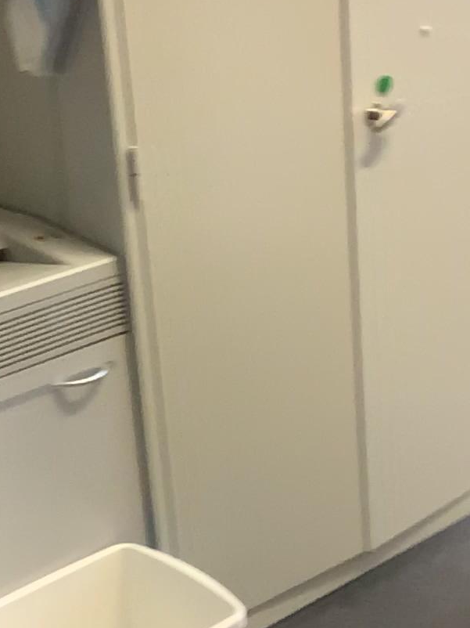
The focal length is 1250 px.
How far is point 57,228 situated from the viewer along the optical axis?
7.11ft

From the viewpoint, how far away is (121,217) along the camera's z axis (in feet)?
6.65

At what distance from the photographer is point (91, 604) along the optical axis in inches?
83.2

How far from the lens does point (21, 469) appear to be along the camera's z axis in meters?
2.00

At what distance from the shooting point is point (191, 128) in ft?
6.78

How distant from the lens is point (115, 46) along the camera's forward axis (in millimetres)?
1945

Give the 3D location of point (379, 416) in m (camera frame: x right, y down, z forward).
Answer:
(0.29, 0.21, 2.54)

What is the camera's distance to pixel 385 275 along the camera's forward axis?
2455mm

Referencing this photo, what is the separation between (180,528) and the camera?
2.26m

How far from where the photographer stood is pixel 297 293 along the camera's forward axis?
2.31m

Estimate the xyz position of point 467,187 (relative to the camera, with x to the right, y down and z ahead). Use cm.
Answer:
(47, -26, 259)
